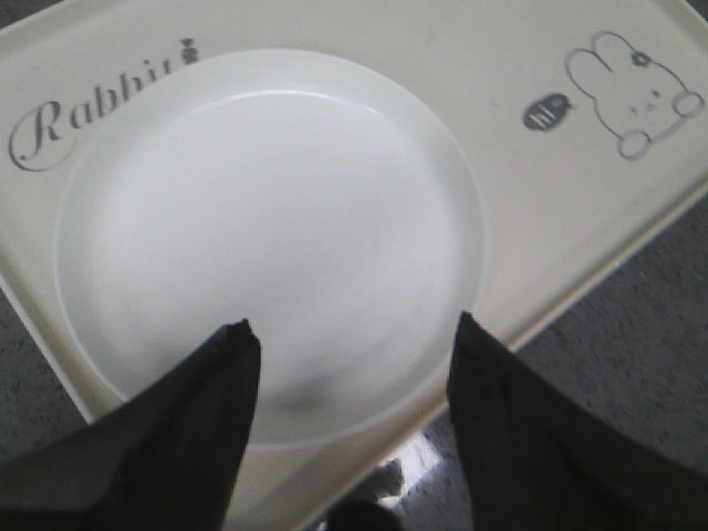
From this vantage point, how far off is the surface at (x=605, y=241)?
(A) 0.277 meters
(B) 0.131 meters
Answer:
A
How much distance lies between the surface at (x=353, y=30) and the surface at (x=605, y=241), point to point?
(A) 0.174 meters
(B) 0.096 meters
Answer:
A
If I'm looking through this camera, how far away is the surface at (x=387, y=47)?
(A) 0.297 meters
(B) 0.144 meters
Answer:
A
I need the actual distance from the surface at (x=133, y=281) to the surface at (x=387, y=47), not the on-screen one.
(A) 0.369 meters
(B) 0.179 meters
(C) 0.124 meters
(D) 0.257 meters
Answer:
B
Can you measure the surface at (x=48, y=486) to the surface at (x=430, y=94)?
(A) 0.264 meters
(B) 0.562 meters
(C) 0.124 meters
Answer:
A
How far back from the lens is the surface at (x=430, y=94)?
(A) 0.292 meters
(B) 0.145 meters
Answer:
A
